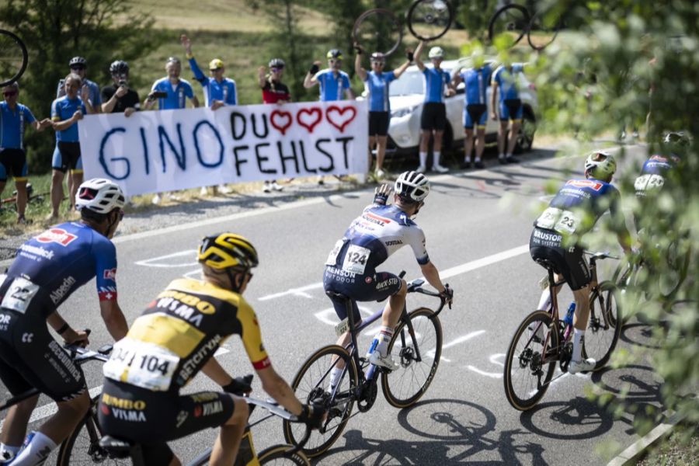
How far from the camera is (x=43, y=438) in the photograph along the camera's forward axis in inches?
170

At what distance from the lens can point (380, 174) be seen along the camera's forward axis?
46.6 feet

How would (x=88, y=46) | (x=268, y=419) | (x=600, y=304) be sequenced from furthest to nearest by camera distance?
1. (x=88, y=46)
2. (x=600, y=304)
3. (x=268, y=419)

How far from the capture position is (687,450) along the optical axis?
5.33 m

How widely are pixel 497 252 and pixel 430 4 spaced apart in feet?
25.5

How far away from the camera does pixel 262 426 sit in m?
5.91

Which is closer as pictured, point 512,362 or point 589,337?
point 512,362

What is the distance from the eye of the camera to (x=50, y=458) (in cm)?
528

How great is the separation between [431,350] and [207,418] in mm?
3016

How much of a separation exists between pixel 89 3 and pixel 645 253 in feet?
75.5

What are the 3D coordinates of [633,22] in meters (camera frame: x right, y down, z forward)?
(0.89, -0.66, 2.33)

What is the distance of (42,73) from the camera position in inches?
851

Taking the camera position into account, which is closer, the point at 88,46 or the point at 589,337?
the point at 589,337

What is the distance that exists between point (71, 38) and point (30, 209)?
12.6 meters

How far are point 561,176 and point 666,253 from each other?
45 centimetres

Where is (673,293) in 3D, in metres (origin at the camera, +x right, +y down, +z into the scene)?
(1.21, 0.22, 2.76)

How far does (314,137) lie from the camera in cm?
1377

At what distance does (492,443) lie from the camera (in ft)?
18.7

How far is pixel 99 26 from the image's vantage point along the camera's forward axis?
2325cm

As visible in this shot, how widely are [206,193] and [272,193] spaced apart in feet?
3.87

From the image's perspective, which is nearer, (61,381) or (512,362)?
(61,381)

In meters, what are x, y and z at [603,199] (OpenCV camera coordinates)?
(0.84, -0.11, 2.45)

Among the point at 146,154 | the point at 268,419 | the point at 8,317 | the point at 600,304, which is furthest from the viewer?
the point at 146,154
